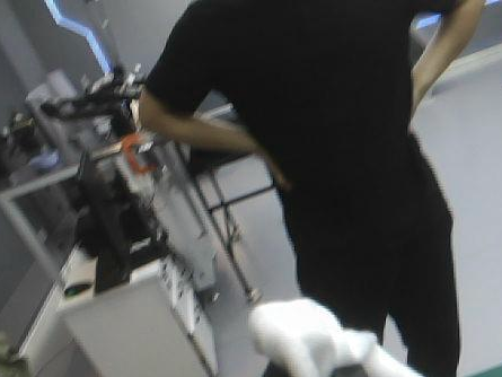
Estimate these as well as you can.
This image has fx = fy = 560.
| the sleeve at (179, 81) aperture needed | 3.7 inches |
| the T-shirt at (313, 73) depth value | 36.3 inches |
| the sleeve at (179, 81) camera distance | 38.3 inches |
